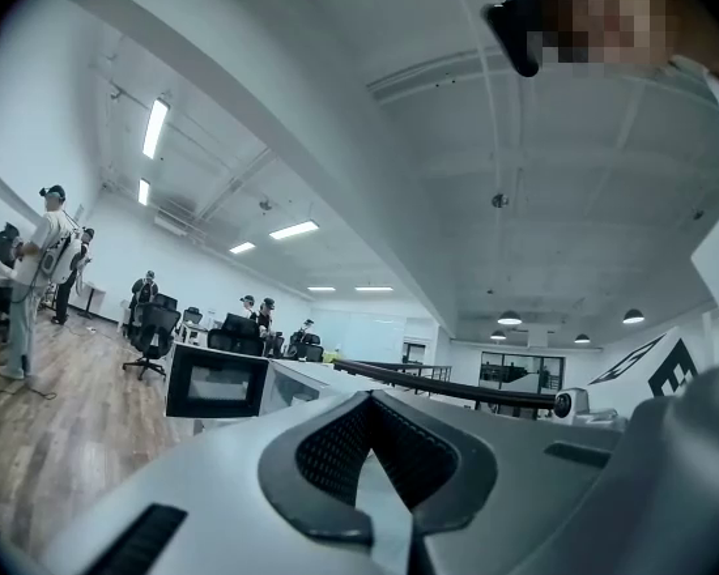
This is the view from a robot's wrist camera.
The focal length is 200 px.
Point <281, 178> is how far from the camera in cm? Tell me briefly. I'd estimate 311 cm.
Tell me the distance from the viewpoint to point <480, 213>. (Unit: cm) Tell me briefly. It's about 285 cm away.
i need the depth for point <303, 154>
(Unit: cm) Tell me briefly. It's 107 cm away.
In terms of distance to the camera, which is greater: point <381, 289> or point <537, 238>? Tell me briefly. The more distant is point <381, 289>.
Depth to point <480, 220>, please. (Unit: cm) Tell me briefly. The camera is 297 cm from point <480, 220>.
